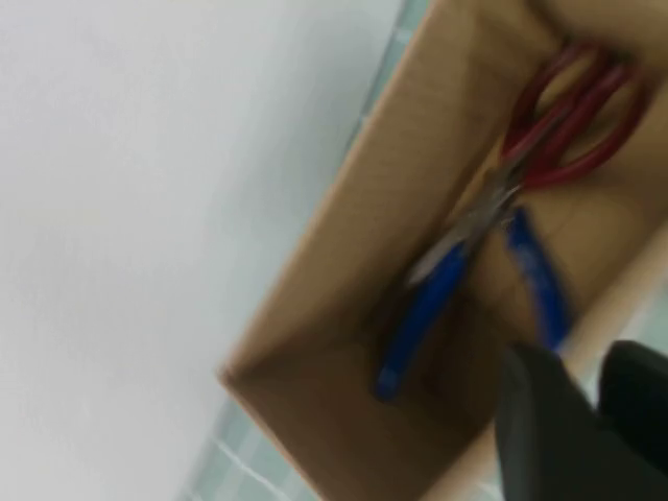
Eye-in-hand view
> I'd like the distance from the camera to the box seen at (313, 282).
About 28.5 cm from the camera.
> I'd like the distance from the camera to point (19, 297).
About 27.6 cm from the camera.
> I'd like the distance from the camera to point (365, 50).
About 35.5 cm from the camera.
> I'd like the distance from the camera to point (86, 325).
About 30.9 cm from the camera.
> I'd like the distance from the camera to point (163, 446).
About 43.0 cm from the camera.
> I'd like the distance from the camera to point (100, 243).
About 28.9 cm from the camera.
